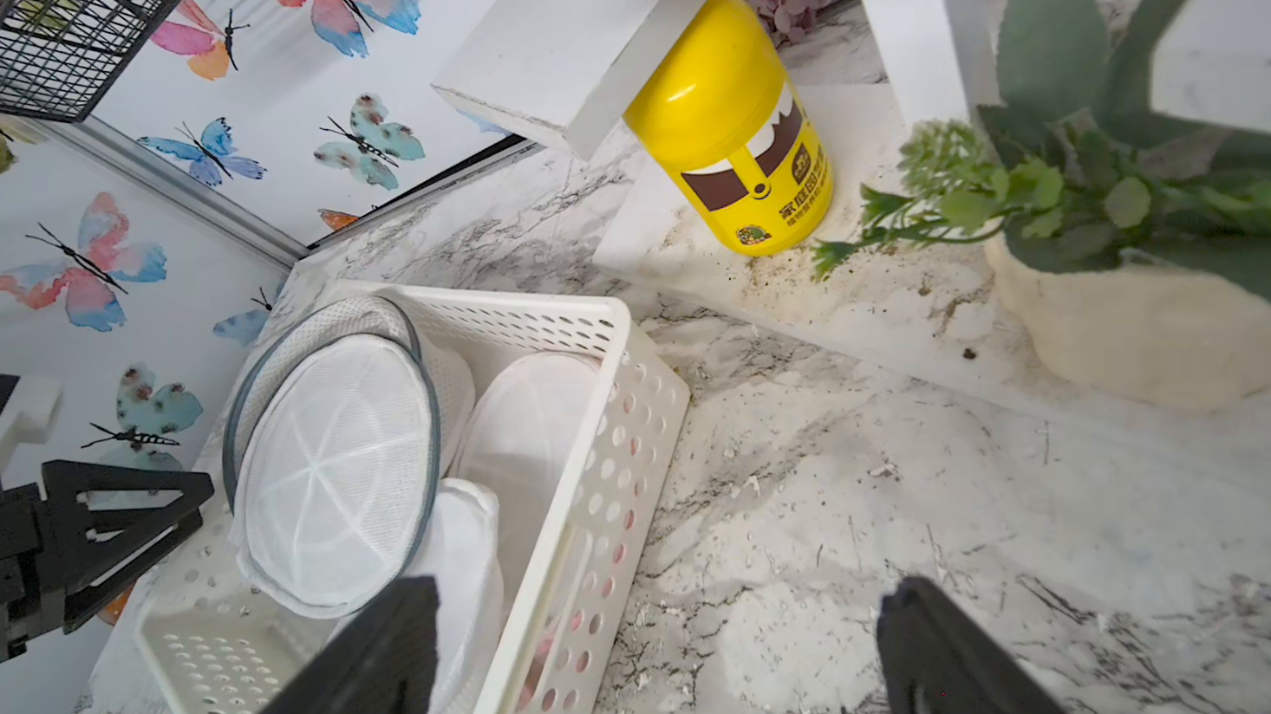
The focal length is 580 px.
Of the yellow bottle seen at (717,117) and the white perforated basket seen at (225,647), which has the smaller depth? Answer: yellow bottle
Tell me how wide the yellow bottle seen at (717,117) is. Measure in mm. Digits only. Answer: 64
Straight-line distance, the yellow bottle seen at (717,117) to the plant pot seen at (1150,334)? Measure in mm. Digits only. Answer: 158
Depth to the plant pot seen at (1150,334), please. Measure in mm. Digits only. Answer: 165
